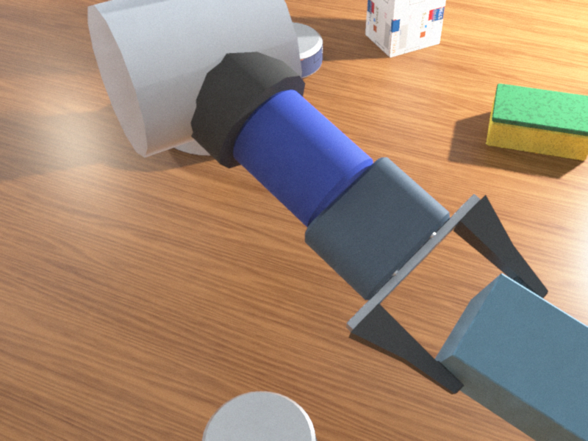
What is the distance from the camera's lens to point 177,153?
0.742 metres

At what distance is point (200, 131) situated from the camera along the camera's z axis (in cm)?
45.7

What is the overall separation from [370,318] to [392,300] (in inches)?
7.00

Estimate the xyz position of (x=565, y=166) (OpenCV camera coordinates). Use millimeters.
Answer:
(279, -55, 715)

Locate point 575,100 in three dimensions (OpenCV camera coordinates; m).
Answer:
(0.296, -0.126, 0.732)

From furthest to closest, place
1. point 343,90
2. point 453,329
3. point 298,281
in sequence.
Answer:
point 343,90 > point 298,281 > point 453,329

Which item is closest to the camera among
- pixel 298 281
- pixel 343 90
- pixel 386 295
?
pixel 386 295

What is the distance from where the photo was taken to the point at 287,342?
1.862ft

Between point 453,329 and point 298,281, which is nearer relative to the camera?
point 453,329

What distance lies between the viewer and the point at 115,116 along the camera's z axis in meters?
0.790

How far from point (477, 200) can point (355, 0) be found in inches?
23.68

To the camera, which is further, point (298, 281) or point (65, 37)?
point (65, 37)

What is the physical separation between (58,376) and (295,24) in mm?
515

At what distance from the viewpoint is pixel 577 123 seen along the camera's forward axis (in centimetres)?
70.4

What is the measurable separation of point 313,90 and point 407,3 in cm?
15.2

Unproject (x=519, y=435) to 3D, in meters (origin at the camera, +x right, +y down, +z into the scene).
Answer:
(0.164, 0.156, 0.506)

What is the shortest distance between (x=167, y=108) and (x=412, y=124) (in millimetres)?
392

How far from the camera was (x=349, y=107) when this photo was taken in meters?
0.794

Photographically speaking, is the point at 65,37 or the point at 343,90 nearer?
the point at 343,90

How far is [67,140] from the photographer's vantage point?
0.760 metres

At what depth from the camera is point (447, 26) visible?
918 mm

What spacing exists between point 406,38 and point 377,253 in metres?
0.502

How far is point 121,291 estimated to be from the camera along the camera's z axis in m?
0.609
